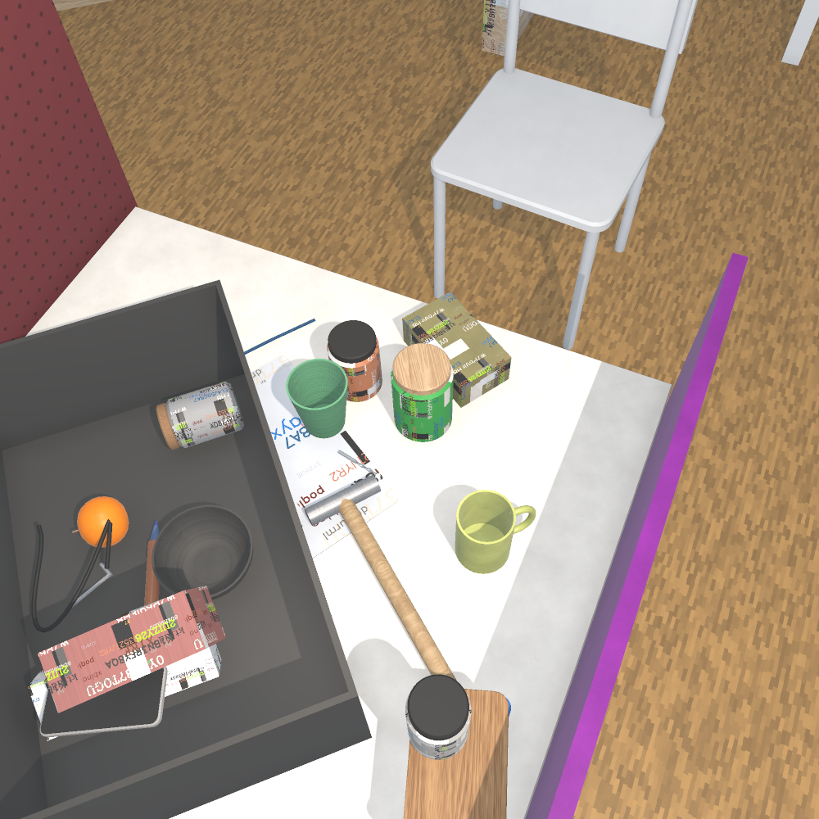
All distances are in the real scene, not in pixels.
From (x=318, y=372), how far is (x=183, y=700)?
1.597 feet

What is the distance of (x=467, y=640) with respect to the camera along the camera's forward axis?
43.38 inches

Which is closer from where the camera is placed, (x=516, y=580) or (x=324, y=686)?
(x=324, y=686)

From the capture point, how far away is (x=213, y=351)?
4.145 ft

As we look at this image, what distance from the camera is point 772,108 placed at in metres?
2.663

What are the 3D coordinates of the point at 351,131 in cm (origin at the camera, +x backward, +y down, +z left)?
(-266.1, -88.8, 18.4)

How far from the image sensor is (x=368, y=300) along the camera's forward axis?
55.61 inches

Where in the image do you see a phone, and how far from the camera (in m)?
[110,709], 0.953 m

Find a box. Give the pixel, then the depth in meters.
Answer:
[131, 647], 0.856 meters

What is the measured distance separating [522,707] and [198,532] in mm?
500

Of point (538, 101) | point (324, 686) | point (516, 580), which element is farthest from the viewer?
point (538, 101)

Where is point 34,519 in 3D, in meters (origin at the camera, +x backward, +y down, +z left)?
(-1.209, 0.160, 0.544)

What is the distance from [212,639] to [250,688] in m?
0.211

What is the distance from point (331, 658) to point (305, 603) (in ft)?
0.277

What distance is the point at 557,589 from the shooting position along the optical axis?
1.136 meters

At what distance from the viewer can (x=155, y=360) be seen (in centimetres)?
123.3

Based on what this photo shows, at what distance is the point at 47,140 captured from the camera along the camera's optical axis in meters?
1.299

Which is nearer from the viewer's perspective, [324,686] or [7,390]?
[324,686]

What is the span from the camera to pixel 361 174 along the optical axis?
2.555 metres
